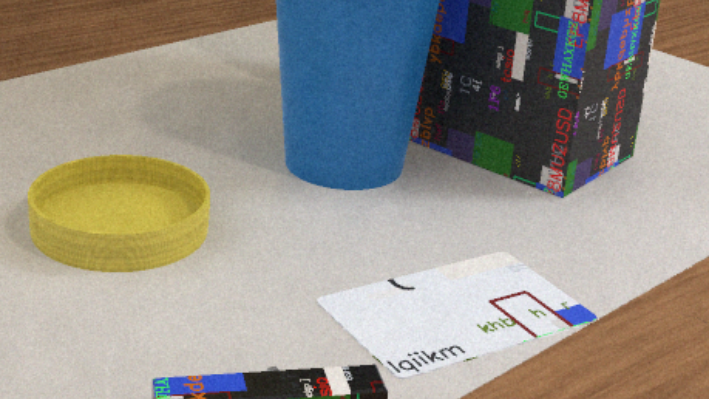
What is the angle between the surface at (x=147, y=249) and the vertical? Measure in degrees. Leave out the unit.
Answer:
2
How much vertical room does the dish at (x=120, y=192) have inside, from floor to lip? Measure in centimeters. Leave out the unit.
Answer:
1.2
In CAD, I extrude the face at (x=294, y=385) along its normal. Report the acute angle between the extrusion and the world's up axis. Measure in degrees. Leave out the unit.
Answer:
1
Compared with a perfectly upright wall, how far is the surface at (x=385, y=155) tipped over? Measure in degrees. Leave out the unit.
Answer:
6
